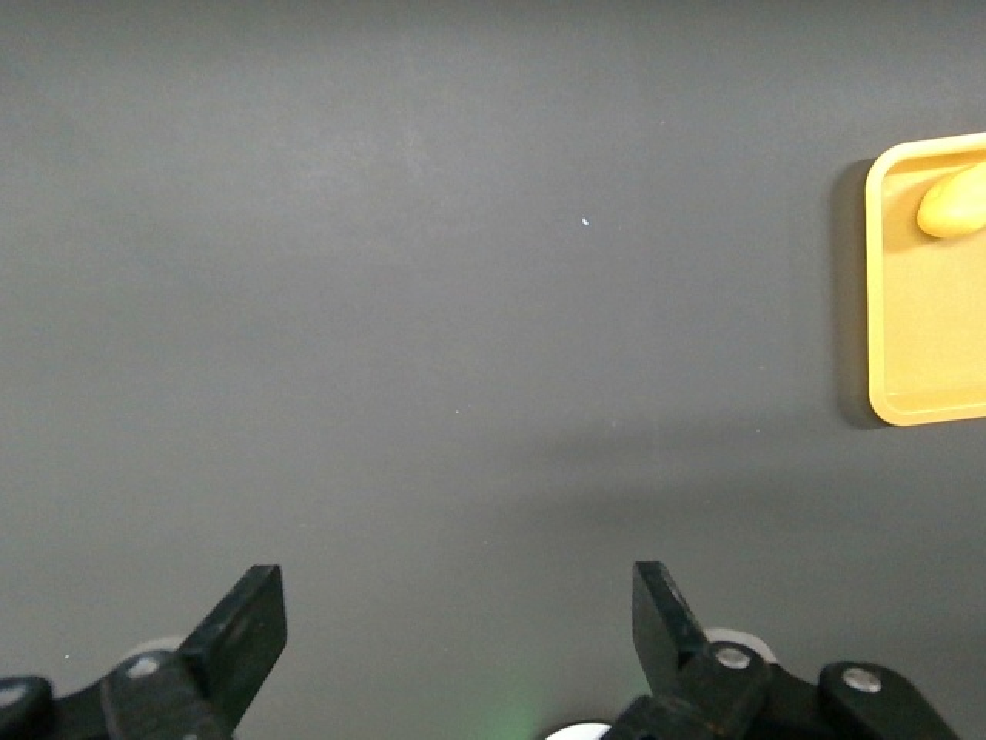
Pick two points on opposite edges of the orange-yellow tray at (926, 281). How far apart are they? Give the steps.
Real size ≈ 25.8 cm
Edge pixels: (925, 141), (925, 421)
Size in pixels = 421 − 141 = 280 px
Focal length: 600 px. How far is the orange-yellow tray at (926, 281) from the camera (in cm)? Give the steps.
Distance = focal length × real size / size in pixels = 600 × 25.8 / 280 = 55.3 cm
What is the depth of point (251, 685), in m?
0.130
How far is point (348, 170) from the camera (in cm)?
57.0
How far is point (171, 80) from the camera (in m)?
0.560
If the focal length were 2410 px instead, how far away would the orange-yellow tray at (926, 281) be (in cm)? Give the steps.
Distance = focal length × real size / size in pixels = 2410 × 25.8 / 280 = 222.1 cm
